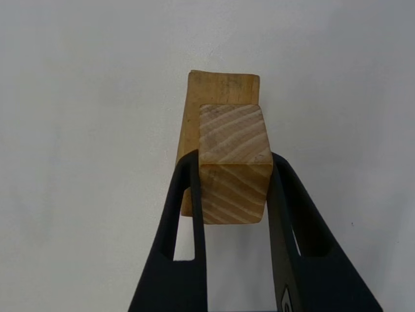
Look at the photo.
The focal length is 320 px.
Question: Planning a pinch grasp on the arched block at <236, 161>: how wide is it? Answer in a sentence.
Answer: I'd say 2.4 cm.

